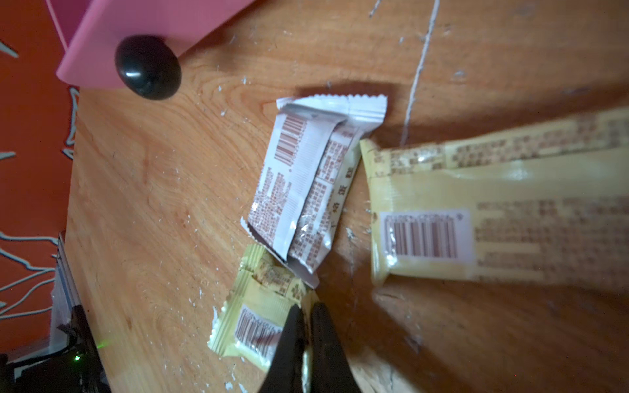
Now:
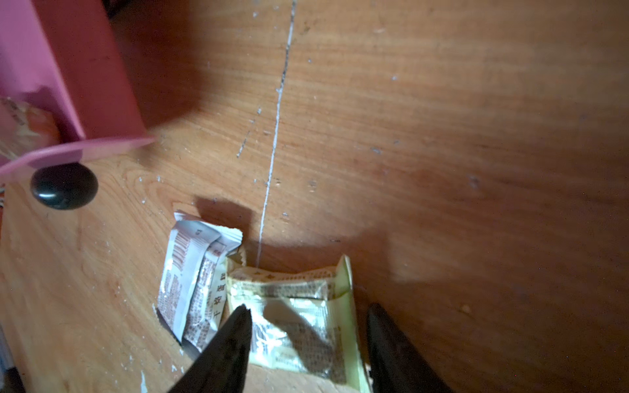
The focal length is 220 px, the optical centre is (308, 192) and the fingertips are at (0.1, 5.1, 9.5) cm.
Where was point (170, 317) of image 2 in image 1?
[269, 228]
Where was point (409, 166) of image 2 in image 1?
out of view
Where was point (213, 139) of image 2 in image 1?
[328, 5]
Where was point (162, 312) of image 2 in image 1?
[255, 225]
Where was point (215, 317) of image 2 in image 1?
[331, 229]
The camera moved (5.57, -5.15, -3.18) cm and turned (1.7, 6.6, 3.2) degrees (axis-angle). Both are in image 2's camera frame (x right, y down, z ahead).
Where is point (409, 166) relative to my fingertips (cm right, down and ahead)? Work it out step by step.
In image 1: out of view, so can't triangulate
Depth by eye ≈ 9.1 cm
Right of the camera = (x − centre x) × depth ÷ focal length = (409 − 308) × 9.1 ÷ 220 = 4.2 cm
Down from the camera = (y − centre y) × depth ÷ focal length = (166 − 192) × 9.1 ÷ 220 = -1.1 cm
From the fingertips = (right, down, depth) − fingertips = (4.2, -1.1, 9.1) − (0.1, 5.1, 9.5) = (4.1, -6.2, -0.4) cm
Between the fingers? no
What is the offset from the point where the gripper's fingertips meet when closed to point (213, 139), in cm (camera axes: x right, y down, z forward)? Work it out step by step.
In image 1: (328, 5)
Lens distortion: small
Without the rotation = (328, 5) rotated by (-1.7, -6.6, -3.2) degrees = (292, 16)
Disparity in y = 16 − 139 = -123 px
Pixels from centre = 16 − 192 = -176 px
Depth = (focal length × move down − pixels from centre × move ahead) ÷ disparity = (220 × (-5.15) − (-176) × (-3.18)) ÷ (-123) = (-1133 − 559.68) ÷ (-123) = -1692.68 ÷ (-123) = 13.8 cm
Right of the camera ≈ -5.9 cm
Down from the camera ≈ -3.0 cm
From the fingertips = (right, down, depth) − fingertips = (-5.9, -3.0, 13.8) − (0.1, 5.1, 9.5) = (-6.0, -8.1, 4.3) cm
Between the fingers? no
